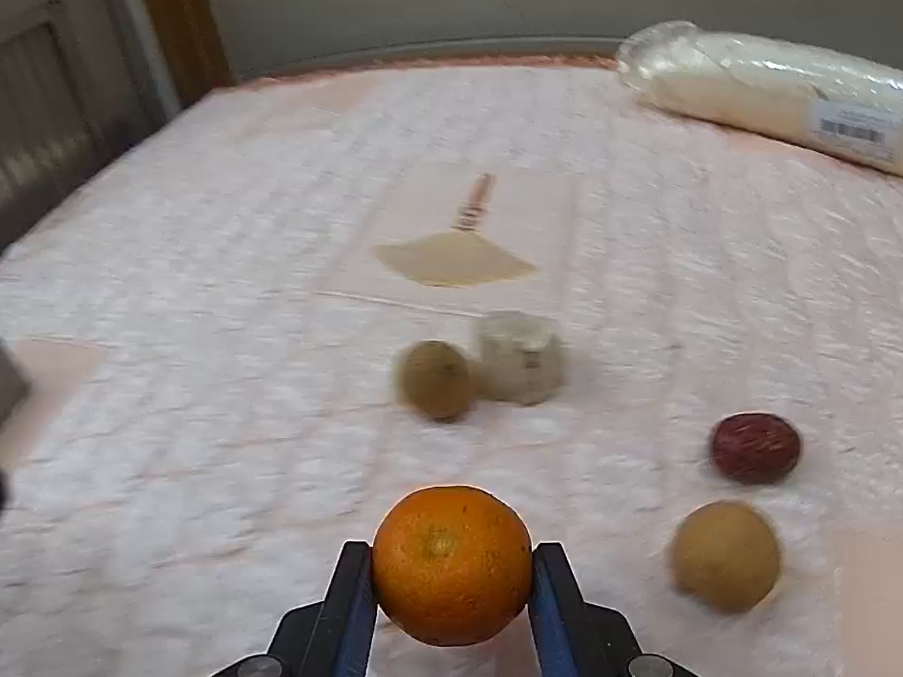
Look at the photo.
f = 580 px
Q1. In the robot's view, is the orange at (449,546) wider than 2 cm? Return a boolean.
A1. True

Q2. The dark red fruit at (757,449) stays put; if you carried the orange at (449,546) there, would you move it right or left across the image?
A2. Right

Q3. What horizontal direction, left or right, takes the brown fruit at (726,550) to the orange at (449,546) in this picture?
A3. Left

